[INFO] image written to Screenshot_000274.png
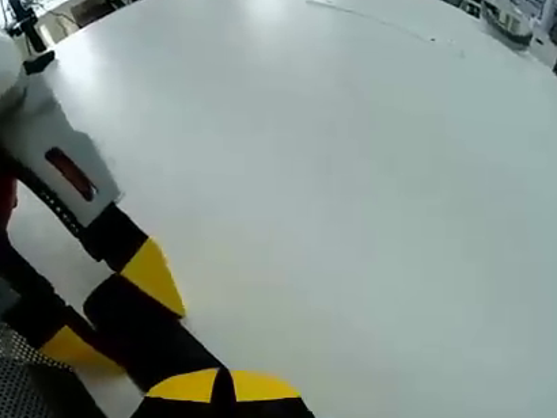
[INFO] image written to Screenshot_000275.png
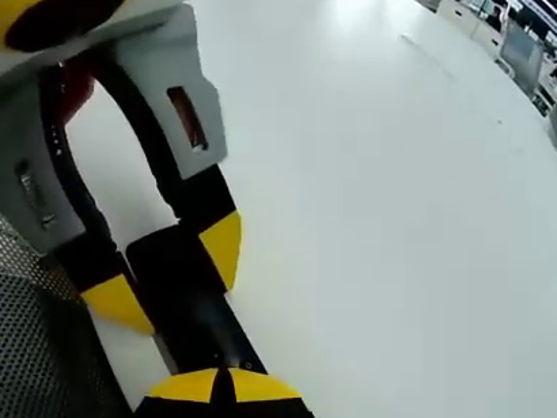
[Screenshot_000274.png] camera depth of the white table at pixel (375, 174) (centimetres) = 19.4
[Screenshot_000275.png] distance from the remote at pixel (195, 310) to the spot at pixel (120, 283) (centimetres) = 4.1
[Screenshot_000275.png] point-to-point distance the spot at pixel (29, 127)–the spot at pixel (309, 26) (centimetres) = 39.7
